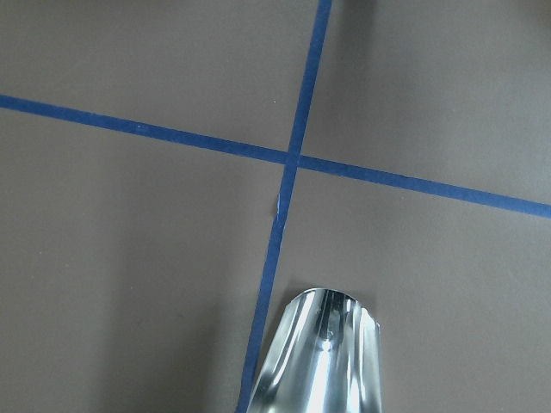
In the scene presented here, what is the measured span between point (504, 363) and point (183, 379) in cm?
25.3

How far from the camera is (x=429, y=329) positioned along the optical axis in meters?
0.312

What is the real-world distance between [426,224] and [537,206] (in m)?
0.087

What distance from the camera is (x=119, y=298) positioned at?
314mm

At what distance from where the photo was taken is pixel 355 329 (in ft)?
0.981

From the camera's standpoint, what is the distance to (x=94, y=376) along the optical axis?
0.315 meters

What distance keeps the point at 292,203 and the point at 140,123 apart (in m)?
0.134

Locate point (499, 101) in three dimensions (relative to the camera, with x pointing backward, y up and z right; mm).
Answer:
(-308, 81, 173)

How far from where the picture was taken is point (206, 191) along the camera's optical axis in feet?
1.021

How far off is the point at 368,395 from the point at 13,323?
282 mm

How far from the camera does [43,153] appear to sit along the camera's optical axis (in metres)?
0.312

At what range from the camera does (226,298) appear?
313 mm

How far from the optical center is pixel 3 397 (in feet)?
1.036

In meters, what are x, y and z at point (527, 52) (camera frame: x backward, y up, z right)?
(-0.307, 0.118, 0.194)

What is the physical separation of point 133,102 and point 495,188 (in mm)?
290

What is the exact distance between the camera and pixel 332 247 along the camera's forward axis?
12.25 inches

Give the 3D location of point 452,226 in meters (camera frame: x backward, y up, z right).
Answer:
(-0.310, -0.017, 0.137)

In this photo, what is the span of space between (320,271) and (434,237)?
0.304ft
